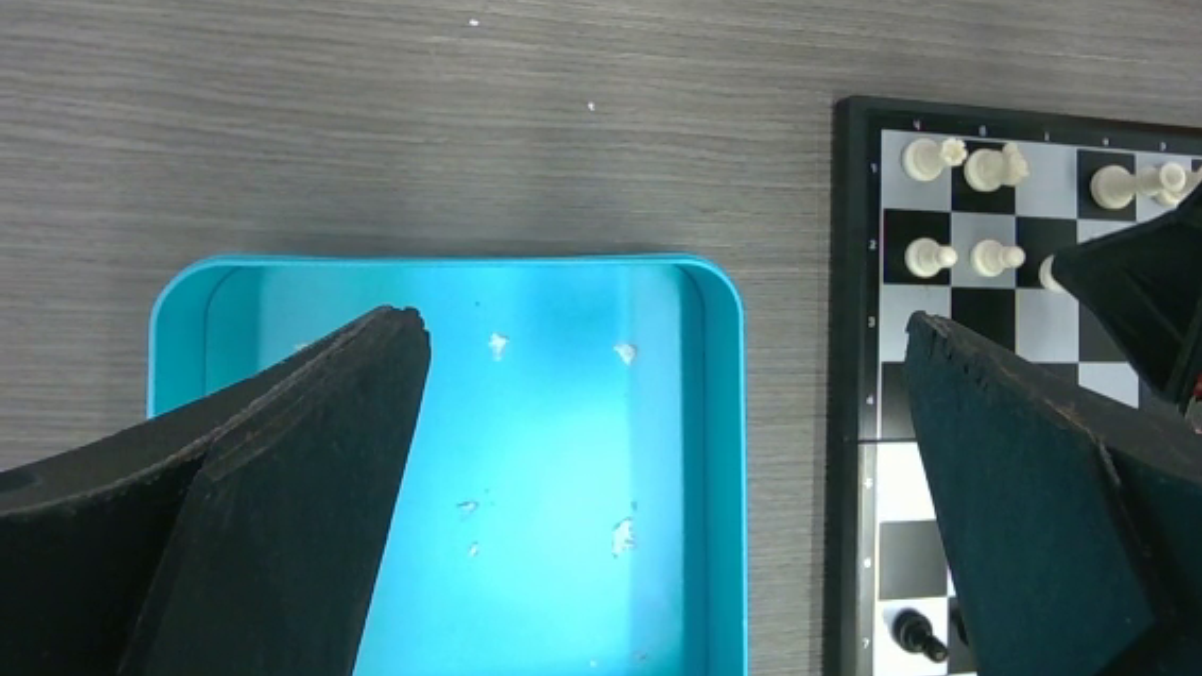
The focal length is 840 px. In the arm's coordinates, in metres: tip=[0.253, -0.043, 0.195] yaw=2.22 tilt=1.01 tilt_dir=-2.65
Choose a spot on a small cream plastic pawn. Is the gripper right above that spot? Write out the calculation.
Small cream plastic pawn: at (992, 258)
Going straight down, the gripper lands at: (558, 327)
Error right in the picture ≈ 0.180 m
Error up in the picture ≈ 0.028 m
Picture right, in the arm's axes = (cos(yaw), sin(yaw)) = (cos(2.22), sin(2.22)) = (-0.605, 0.797)
Picture up, in the arm's axes = (-sin(yaw), cos(yaw)) = (-0.797, -0.605)
Move = error right × picture right + error up × picture up = 0.180 × (-0.605, 0.797) + 0.028 × (-0.797, -0.605) = (-0.131, 0.127) m
Target = tip + move = (0.253, -0.043) + (-0.131, 0.127) = (0.122, 0.084) m
Length of the move = √((-0.131)² + 0.127²) = 0.182 m
Lined up (within 0.02 m)? 0.182 ≥ 0.02, so no
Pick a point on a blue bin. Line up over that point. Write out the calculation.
Blue bin: at (559, 592)
Going straight down, the gripper lands at: (558, 327)
Error right in the picture ≈ 0.002 m
Error up in the picture ≈ -0.102 m
Picture right, in the arm's axes = (cos(yaw), sin(yaw)) = (cos(2.22), sin(2.22)) = (-0.605, 0.797)
Picture up, in the arm's axes = (-sin(yaw), cos(yaw)) = (-0.797, -0.605)
Move = error right × picture right + error up × picture up = 0.002 × (-0.605, 0.797) + (-0.102) × (-0.797, -0.605) = (0.080, 0.063) m
Target = tip + move = (0.253, -0.043) + (0.080, 0.063) = (0.333, 0.020) m
Length of the move = √(0.080² + 0.063²) = 0.102 m
Lined up to begin with (within 0.02 m)? 0.102 ≥ 0.02, so no
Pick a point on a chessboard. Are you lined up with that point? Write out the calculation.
Chessboard: at (884, 566)
Going straight down, the gripper lands at: (558, 327)
Error right in the picture ≈ 0.131 m
Error up in the picture ≈ -0.097 m
Picture right, in the arm's axes = (cos(yaw), sin(yaw)) = (cos(2.22), sin(2.22)) = (-0.605, 0.797)
Picture up, in the arm's axes = (-sin(yaw), cos(yaw)) = (-0.797, -0.605)
Move = error right × picture right + error up × picture up = 0.131 × (-0.605, 0.797) + (-0.097) × (-0.797, -0.605) = (-0.002, 0.163) m
Target = tip + move = (0.253, -0.043) + (-0.002, 0.163) = (0.251, 0.120) m
Length of the move = √((-0.002)² + 0.163²) = 0.163 m
Lined up (within 0.02 m)? 0.163 ≥ 0.02, so no
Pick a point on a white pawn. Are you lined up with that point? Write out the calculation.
White pawn: at (926, 156)
Going straight down, the gripper lands at: (558, 327)
Error right in the picture ≈ 0.149 m
Error up in the picture ≈ 0.070 m
Picture right, in the arm's axes = (cos(yaw), sin(yaw)) = (cos(2.22), sin(2.22)) = (-0.605, 0.797)
Picture up, in the arm's axes = (-sin(yaw), cos(yaw)) = (-0.797, -0.605)
Move = error right × picture right + error up × picture up = 0.149 × (-0.605, 0.797) + 0.070 × (-0.797, -0.605) = (-0.146, 0.076) m
Target = tip + move = (0.253, -0.043) + (-0.146, 0.076) = (0.107, 0.033) m
Length of the move = √((-0.146)² + 0.076²) = 0.165 m
Lined up (within 0.02 m)? 0.165 ≥ 0.02, so no
